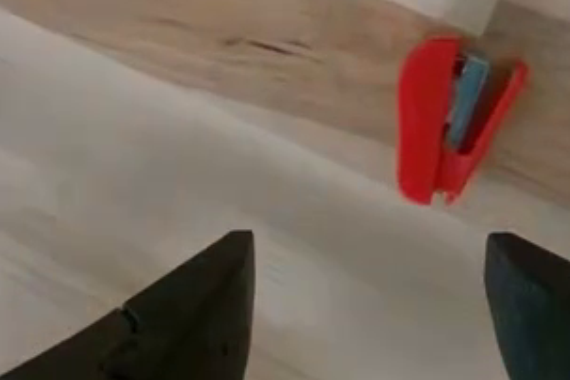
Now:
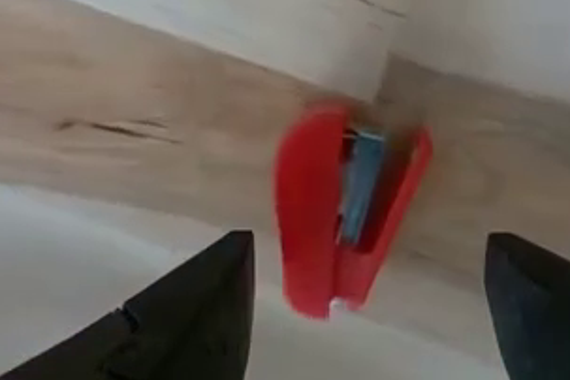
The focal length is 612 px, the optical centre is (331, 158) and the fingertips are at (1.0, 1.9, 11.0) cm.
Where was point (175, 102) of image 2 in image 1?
[320, 27]
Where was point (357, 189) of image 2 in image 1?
[462, 104]
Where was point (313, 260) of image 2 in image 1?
[422, 158]
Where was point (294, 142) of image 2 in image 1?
[413, 64]
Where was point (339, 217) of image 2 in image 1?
[446, 125]
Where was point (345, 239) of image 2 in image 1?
[449, 143]
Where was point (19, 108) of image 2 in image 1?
[194, 26]
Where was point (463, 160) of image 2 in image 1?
[554, 87]
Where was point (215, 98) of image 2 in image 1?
[352, 26]
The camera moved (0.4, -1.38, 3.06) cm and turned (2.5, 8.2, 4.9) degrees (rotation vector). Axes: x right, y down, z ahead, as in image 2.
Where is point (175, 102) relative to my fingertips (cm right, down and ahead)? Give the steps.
In image 1: (320, 27)
Lens distortion: small
With the camera's turn undone = (320, 27) rotated by (-2.5, -8.2, -4.9) degrees = (222, 58)
Parallax in x = 222 - 175 = 47 px
Pixels from centre = 222 - 331 = -109 px
Depth = (focal length * move right - pixels from centre * move ahead) / parallax = (612 * 0.4 - (-109) * 3.06) / 47 = (244.8 - (-333.54)) / 47 = 578.34 / 47 = 12.3 cm
Right of the camera = (x - centre x) * depth / focal length = (175 - 331) * 12.3 / 612 = -3.1 cm
Down from the camera = (y - centre y) * depth / focal length = (102 - 158) * 12.3 / 612 = -1.1 cm
From the fingertips = (right, down, depth) - fingertips = (-3.1, -1.1, 12.3) - (1.0, 1.9, 11.0) = (-4.1, -3.0, 1.3) cm
Would the fingertips close on that exact spot? no
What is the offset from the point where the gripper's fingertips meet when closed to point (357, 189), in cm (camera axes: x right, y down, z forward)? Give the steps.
In image 1: (462, 104)
Lens distortion: small
With the camera's turn undone = (462, 104) rotated by (-2.5, -8.2, -4.9) degrees = (369, 125)
Parallax in y = 125 - 189 = -64 px
Pixels from centre = 125 - 158 = -33 px
Depth = (focal length * move down - pixels from centre * move ahead) / parallax = (612 * (-1.38) - (-33) * 3.06) / (-64) = (-844.56 - (-100.98)) / (-64) = -743.58 / (-64) = 11.6 cm
Right of the camera = (x - centre x) * depth / focal length = (357 - 331) * 11.6 / 612 = 0.5 cm
Down from the camera = (y - centre y) * depth / focal length = (189 - 158) * 11.6 / 612 = 0.6 cm
From the fingertips = (right, down, depth) - fingertips = (0.5, 0.6, 11.6) - (1.0, 1.9, 11.0) = (-0.5, -1.3, 0.6) cm
Would the fingertips close on that exact spot? maybe
